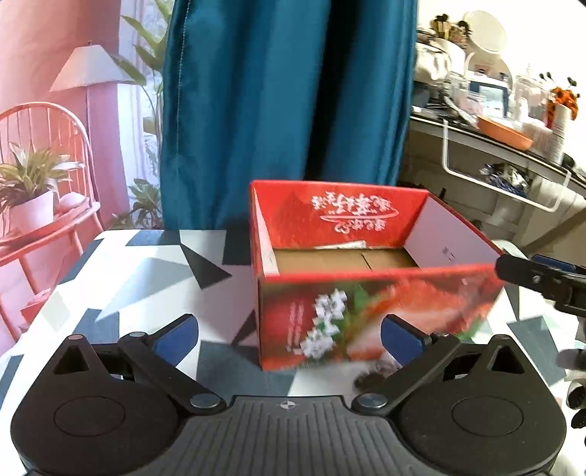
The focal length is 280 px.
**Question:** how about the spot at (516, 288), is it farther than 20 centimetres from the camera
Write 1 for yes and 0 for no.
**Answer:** 1

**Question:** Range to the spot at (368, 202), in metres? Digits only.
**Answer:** 0.441

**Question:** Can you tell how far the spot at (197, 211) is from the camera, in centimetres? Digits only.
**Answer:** 50.7

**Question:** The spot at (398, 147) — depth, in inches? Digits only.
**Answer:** 21.6

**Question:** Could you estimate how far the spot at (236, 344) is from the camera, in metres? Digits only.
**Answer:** 0.303

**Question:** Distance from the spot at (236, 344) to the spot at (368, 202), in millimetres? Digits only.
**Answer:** 291

